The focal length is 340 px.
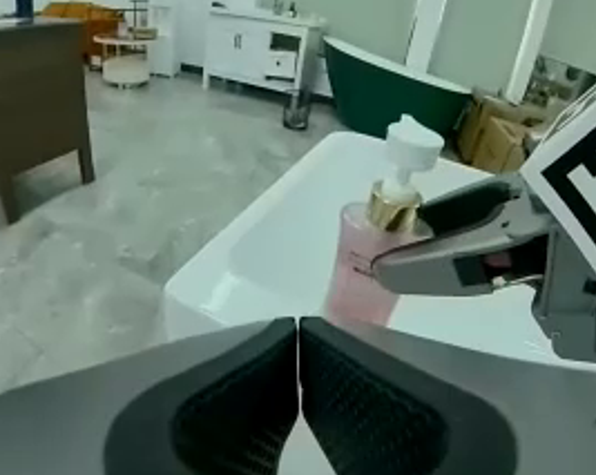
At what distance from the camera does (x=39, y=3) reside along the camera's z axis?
10.816 feet

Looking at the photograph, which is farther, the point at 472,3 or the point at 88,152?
the point at 472,3

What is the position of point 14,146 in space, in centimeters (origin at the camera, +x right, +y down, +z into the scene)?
(-108.1, -29.7, 101.2)

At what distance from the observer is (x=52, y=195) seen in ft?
4.372

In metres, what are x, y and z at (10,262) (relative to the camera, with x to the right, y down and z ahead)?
(-1.037, 0.139, 1.016)

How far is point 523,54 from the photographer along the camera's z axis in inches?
92.35

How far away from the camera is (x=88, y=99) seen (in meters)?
2.298

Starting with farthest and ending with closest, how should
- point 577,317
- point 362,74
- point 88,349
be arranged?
point 362,74, point 88,349, point 577,317

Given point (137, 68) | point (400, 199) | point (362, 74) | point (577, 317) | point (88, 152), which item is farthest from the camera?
point (137, 68)

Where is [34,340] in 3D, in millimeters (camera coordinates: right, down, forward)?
(-767, 340, 856)

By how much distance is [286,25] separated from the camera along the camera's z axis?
237.8cm

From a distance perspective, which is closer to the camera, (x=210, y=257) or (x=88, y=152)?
(x=210, y=257)

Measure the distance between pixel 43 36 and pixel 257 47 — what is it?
1.973m

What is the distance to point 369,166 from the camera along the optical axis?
34.44 inches

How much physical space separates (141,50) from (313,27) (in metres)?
1.824

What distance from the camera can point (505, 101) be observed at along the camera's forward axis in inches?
81.84

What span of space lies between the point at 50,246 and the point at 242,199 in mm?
854

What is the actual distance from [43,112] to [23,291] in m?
0.686

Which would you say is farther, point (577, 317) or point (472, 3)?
point (472, 3)

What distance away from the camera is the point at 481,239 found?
0.173 meters

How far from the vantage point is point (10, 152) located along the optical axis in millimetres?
1006

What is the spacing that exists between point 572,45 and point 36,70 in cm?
385.5

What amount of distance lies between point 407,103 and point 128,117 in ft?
6.780
